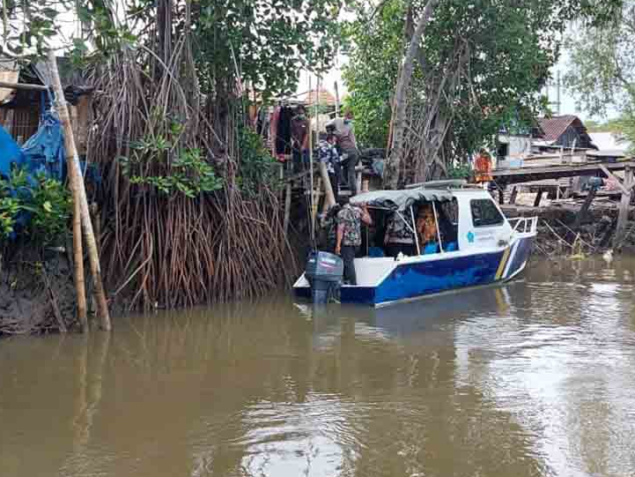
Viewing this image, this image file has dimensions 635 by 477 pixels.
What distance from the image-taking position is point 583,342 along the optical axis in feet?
26.0

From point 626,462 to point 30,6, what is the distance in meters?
5.55

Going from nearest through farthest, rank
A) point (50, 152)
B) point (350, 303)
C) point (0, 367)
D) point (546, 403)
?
point (546, 403) → point (0, 367) → point (50, 152) → point (350, 303)

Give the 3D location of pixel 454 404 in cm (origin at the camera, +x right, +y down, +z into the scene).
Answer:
(107, 130, 562)

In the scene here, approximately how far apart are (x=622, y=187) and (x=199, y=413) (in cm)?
1738

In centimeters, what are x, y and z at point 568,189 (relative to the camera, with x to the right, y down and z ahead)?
(990, -194, 2793)

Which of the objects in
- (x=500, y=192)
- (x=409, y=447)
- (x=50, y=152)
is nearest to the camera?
(x=409, y=447)

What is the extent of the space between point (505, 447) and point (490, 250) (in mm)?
6944

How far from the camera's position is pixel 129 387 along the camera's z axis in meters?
6.10

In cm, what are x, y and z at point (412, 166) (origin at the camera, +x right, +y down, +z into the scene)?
(192, -146, 1433)

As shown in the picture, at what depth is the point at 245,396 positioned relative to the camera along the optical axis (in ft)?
19.2

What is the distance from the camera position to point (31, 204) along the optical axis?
7851mm

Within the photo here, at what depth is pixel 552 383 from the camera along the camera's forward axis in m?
6.20

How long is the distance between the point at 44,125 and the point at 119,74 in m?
1.20

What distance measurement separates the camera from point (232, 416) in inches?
209

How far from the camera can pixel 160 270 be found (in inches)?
369

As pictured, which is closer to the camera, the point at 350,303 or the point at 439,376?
the point at 439,376

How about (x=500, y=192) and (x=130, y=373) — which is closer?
(x=130, y=373)

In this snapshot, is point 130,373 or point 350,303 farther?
point 350,303

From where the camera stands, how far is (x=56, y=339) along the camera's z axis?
7.78 m

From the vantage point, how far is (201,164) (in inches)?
355

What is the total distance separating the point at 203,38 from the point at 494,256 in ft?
18.6

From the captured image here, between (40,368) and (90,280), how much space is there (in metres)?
2.16
